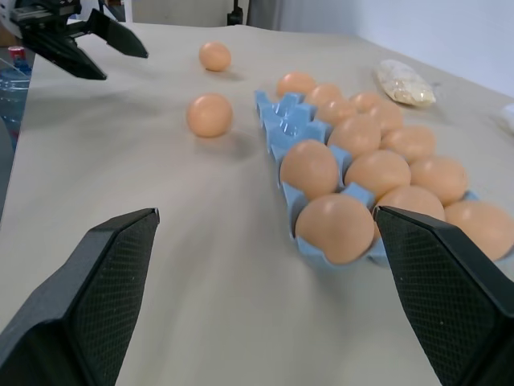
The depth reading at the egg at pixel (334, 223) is 0.19 metres.
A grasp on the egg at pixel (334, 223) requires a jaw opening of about 0.04 metres.
